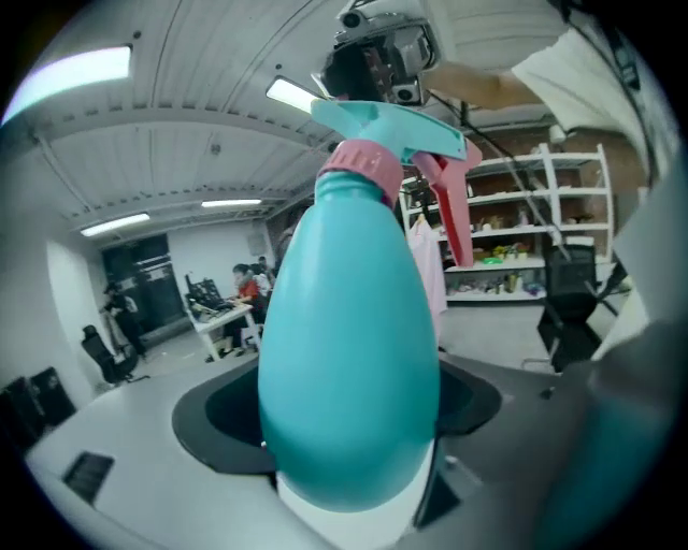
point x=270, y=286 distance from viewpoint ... 8 feet
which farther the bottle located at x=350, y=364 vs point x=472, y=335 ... point x=472, y=335
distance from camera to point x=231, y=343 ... 6 feet
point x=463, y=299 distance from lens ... 8 feet
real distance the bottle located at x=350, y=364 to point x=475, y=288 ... 11 feet
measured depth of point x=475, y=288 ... 8 feet
